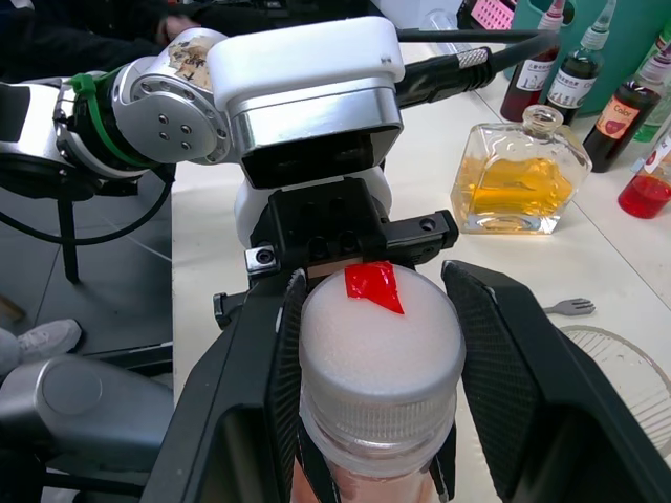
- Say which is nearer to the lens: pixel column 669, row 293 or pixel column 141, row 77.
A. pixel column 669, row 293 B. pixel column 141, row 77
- B
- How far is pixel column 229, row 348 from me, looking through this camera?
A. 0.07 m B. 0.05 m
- A
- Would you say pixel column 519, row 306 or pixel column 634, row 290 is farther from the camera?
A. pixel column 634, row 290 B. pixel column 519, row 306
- A
